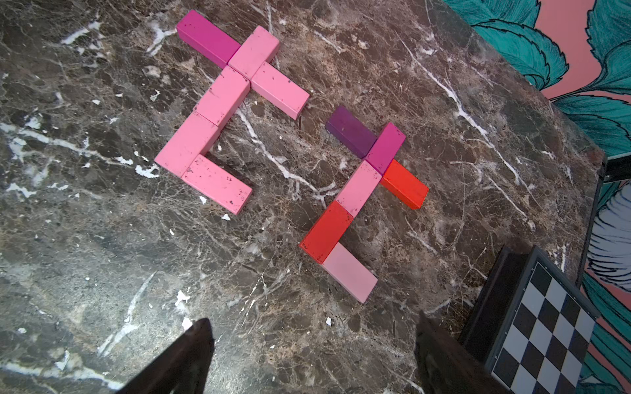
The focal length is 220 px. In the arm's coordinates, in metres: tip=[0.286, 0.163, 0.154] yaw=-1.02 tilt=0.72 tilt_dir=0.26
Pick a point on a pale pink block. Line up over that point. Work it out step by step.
Pale pink block: at (340, 264)
Spot straight below the gripper: (280, 285)
Gap right in the picture ≈ 0.061 m
Gap up in the picture ≈ 0.020 m
Picture right, in the arm's axes = (cos(yaw), sin(yaw)) = (cos(-1.02), sin(-1.02)) = (0.523, -0.852)
Picture up, in the arm's axes = (-sin(yaw), cos(yaw)) = (0.852, 0.523)
Move = gap right · picture right + gap up · picture up = 0.061 · (0.523, -0.852) + 0.020 · (0.852, 0.523) = (0.049, -0.042) m
New position = tip + move = (0.286, 0.163) + (0.049, -0.042) = (0.335, 0.121) m
Distance to move = √(0.049² + (-0.042)²) = 0.065 m
Lined up to begin with (within 0.02 m)? 0.065 ≥ 0.02, so no
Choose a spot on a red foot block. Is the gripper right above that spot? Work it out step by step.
Red foot block: at (320, 240)
Spot straight below the gripper: (280, 285)
Gap right in the picture ≈ 0.040 m
Gap up in the picture ≈ 0.044 m
Picture right, in the arm's axes = (cos(yaw), sin(yaw)) = (cos(-1.02), sin(-1.02)) = (0.523, -0.852)
Picture up, in the arm's axes = (-sin(yaw), cos(yaw)) = (0.852, 0.523)
Move = gap right · picture right + gap up · picture up = 0.040 · (0.523, -0.852) + 0.044 · (0.852, 0.523) = (0.058, -0.011) m
New position = tip + move = (0.286, 0.163) + (0.058, -0.011) = (0.344, 0.152) m
Distance to move = √(0.058² + (-0.011)²) = 0.059 m
Lined up (within 0.02 m)? 0.059 ≥ 0.02, so no
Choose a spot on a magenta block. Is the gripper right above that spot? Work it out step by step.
Magenta block: at (198, 32)
Spot straight below the gripper: (280, 285)
Gap right in the picture ≈ -0.100 m
Gap up in the picture ≈ 0.244 m
Picture right, in the arm's axes = (cos(yaw), sin(yaw)) = (cos(-1.02), sin(-1.02)) = (0.523, -0.852)
Picture up, in the arm's axes = (-sin(yaw), cos(yaw)) = (0.852, 0.523)
Move = gap right · picture right + gap up · picture up = -0.100 · (0.523, -0.852) + 0.244 · (0.852, 0.523) = (0.156, 0.213) m
New position = tip + move = (0.286, 0.163) + (0.156, 0.213) = (0.442, 0.376) m
Distance to move = √(0.156² + 0.213²) = 0.264 m
Lined up (within 0.02 m)? 0.264 ≥ 0.02, so no
